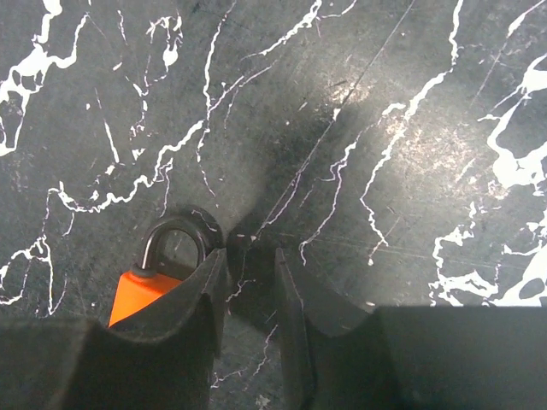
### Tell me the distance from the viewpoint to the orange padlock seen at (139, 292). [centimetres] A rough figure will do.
Around 15 centimeters.

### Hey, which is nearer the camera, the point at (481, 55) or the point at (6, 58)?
The point at (481, 55).

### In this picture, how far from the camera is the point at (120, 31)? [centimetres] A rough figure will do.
Around 15 centimeters.

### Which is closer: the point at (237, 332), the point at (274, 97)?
The point at (274, 97).

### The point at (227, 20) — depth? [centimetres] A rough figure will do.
Around 14 centimeters.

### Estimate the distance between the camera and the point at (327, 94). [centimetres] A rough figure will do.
Around 14 centimeters.

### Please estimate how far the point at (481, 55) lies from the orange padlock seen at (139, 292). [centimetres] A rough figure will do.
Around 15 centimeters.

